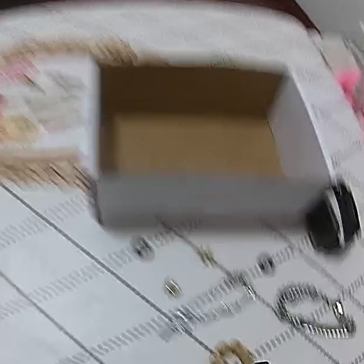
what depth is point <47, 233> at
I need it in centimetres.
26.1
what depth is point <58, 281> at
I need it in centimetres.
24.2
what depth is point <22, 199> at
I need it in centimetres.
27.4
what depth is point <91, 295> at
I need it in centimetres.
24.1
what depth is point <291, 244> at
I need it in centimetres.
29.1
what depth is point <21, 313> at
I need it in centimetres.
22.5
